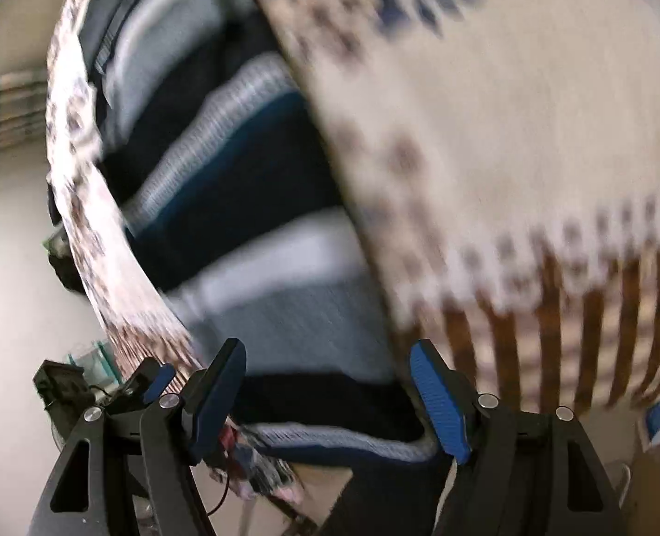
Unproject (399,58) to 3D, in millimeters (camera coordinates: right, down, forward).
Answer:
(41, -126, 137)

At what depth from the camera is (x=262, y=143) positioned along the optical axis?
18.7cm

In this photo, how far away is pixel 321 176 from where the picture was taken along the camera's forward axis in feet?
0.595

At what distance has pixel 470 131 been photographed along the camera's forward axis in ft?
0.443

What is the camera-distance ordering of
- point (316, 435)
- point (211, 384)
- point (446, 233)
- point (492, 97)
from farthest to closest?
point (316, 435)
point (446, 233)
point (492, 97)
point (211, 384)

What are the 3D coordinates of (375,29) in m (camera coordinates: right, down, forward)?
(0.028, -0.151, 0.135)

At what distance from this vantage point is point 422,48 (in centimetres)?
12.8

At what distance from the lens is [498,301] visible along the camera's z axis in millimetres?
157

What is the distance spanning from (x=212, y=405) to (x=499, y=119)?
18.6 centimetres

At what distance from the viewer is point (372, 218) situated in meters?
0.183

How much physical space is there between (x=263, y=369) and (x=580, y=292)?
0.871 feet

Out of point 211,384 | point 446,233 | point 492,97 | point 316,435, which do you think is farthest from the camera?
point 316,435

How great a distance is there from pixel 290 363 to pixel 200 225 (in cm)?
14.6

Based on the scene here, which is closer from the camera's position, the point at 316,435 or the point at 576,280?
the point at 576,280

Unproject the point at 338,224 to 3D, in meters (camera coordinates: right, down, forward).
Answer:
(0.005, -0.028, 0.185)

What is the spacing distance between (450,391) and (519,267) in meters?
0.105

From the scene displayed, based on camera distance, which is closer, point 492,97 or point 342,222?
point 492,97

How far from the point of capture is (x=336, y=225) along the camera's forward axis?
18.5cm

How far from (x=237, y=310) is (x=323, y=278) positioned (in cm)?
10.2

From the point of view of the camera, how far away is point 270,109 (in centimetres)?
17.7

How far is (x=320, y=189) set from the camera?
0.183 meters

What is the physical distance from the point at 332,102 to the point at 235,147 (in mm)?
81
